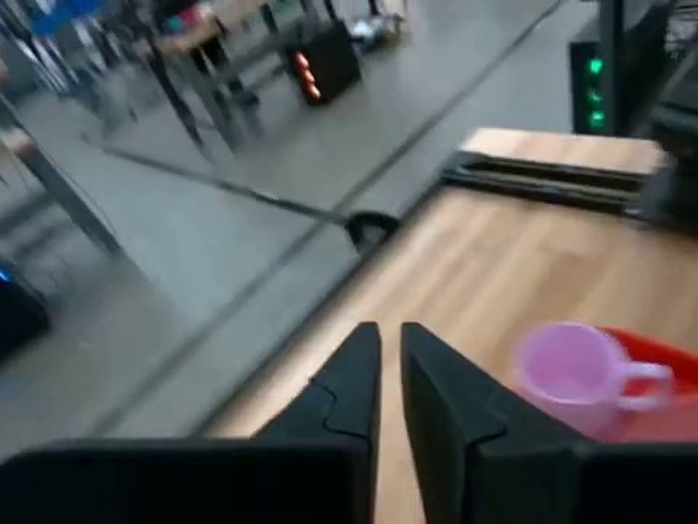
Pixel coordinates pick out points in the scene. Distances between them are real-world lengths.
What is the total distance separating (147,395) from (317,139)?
196.4cm

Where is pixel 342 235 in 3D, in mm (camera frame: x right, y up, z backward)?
(-32, 130, -2292)

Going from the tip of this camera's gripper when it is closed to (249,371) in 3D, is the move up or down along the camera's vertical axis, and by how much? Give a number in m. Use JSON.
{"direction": "down", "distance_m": 0.131}

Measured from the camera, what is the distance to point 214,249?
8.451 ft

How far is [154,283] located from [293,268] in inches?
32.91

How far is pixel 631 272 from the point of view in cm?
57.0

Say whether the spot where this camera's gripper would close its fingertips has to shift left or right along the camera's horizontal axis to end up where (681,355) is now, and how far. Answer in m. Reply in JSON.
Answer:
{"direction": "right", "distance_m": 0.316}

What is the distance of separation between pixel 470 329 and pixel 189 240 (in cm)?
241.0

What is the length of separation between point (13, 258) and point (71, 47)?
8.812ft

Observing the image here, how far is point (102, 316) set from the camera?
96.36 inches

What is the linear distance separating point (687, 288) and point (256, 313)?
1.736 m

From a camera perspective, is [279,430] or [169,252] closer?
[279,430]

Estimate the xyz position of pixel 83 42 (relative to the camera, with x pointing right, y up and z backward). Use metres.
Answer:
(-2.525, 2.082, -4.464)

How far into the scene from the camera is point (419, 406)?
0.295 feet

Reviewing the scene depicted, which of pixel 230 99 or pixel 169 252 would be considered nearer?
pixel 169 252

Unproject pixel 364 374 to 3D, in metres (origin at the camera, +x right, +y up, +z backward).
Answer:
(0.003, -0.019, -0.078)

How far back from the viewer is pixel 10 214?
8.685 ft

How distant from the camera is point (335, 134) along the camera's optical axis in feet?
10.333

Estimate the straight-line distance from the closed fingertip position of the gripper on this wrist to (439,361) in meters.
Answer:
0.026

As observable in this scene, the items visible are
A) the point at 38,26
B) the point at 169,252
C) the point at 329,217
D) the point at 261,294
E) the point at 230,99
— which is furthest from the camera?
the point at 38,26

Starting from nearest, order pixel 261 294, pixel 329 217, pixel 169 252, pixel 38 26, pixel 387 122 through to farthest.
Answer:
pixel 261 294 → pixel 329 217 → pixel 169 252 → pixel 387 122 → pixel 38 26

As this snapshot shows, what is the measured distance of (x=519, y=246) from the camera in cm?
66.7

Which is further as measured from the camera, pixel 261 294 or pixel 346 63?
pixel 346 63

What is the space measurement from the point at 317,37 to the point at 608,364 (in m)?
3.382

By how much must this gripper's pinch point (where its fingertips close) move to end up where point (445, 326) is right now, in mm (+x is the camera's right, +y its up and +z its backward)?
(113, -63, -493)

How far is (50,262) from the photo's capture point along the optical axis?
9.674 ft

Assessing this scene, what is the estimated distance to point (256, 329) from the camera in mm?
1991
